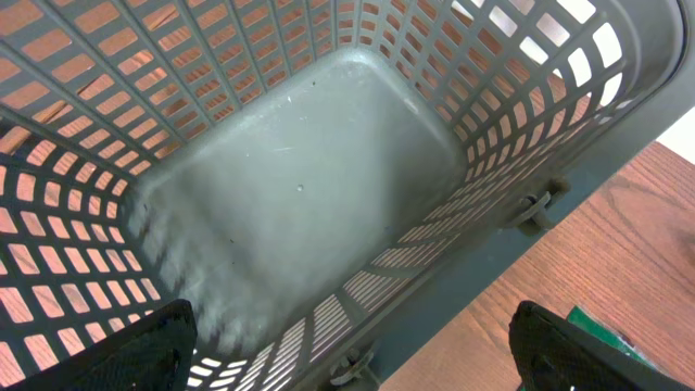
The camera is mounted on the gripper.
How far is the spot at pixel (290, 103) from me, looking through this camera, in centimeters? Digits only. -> 42.3
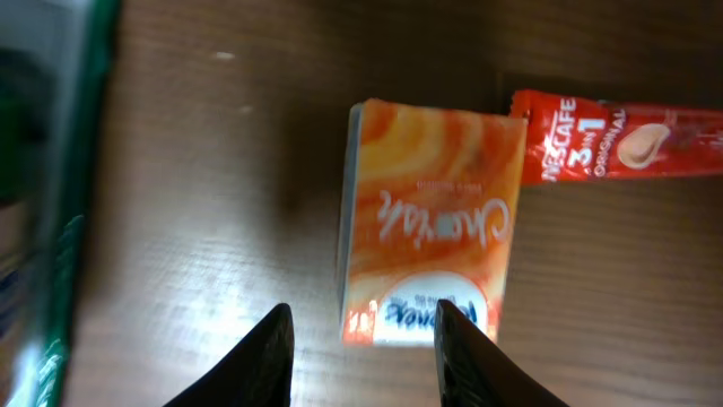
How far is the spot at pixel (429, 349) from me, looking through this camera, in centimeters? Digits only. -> 14.6
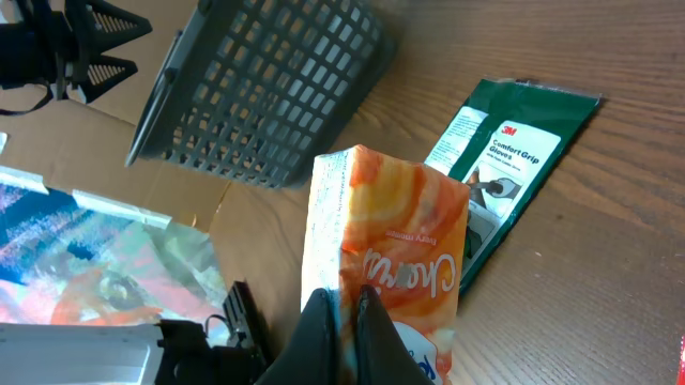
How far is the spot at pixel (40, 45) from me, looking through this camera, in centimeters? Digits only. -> 34.1
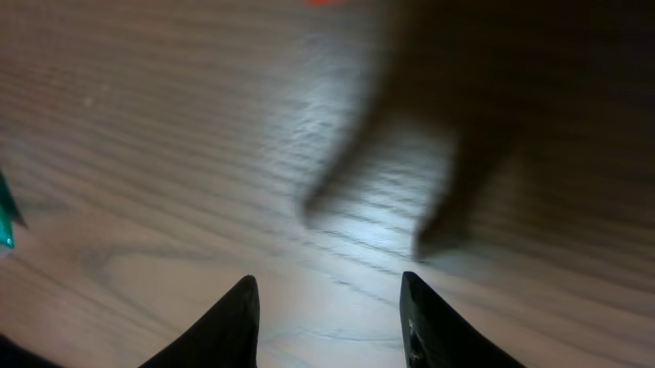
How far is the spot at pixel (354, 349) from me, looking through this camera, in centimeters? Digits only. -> 13.6
